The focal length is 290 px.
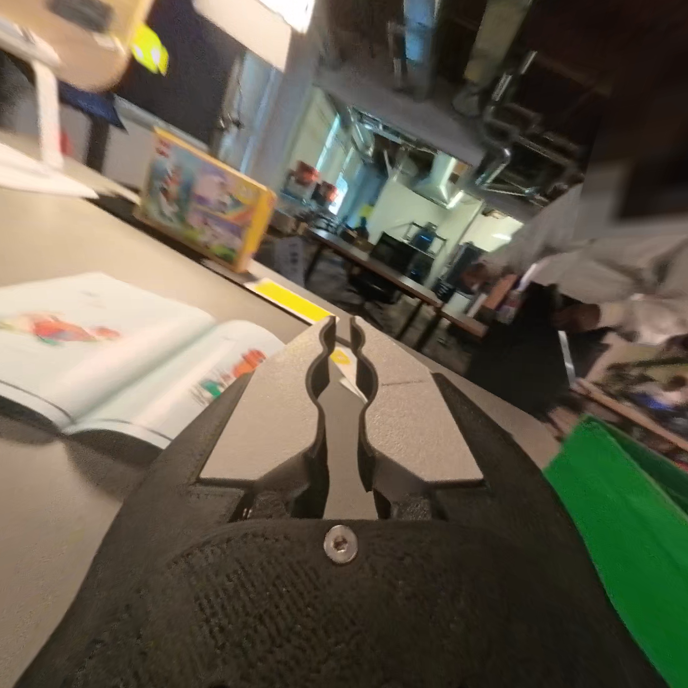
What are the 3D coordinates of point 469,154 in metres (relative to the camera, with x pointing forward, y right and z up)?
(4.141, 1.807, 2.711)

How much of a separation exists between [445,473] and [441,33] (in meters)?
4.66

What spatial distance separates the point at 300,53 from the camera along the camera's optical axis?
417.4 cm

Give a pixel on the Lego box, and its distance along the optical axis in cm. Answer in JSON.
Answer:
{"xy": [208, 223], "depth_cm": 46.8}

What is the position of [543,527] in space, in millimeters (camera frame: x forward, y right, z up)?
(56, 39, -35)

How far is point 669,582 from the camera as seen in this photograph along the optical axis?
0.17m

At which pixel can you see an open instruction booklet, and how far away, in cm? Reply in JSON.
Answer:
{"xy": [111, 353], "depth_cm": 20.1}

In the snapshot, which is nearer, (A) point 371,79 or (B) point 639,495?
(B) point 639,495

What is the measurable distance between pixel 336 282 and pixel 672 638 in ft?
15.11

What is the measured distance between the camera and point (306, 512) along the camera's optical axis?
177mm

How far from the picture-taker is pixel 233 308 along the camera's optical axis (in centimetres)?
36.7

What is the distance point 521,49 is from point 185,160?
13.578ft

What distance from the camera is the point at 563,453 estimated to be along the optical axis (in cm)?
32.5

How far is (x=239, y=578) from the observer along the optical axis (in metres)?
0.05

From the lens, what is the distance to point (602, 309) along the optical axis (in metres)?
0.73

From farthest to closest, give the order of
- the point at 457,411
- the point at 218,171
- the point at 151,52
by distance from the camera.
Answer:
the point at 151,52, the point at 218,171, the point at 457,411

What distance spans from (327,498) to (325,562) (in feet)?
0.52

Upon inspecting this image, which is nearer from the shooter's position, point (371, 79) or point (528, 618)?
point (528, 618)

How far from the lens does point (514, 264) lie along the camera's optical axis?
3.076ft
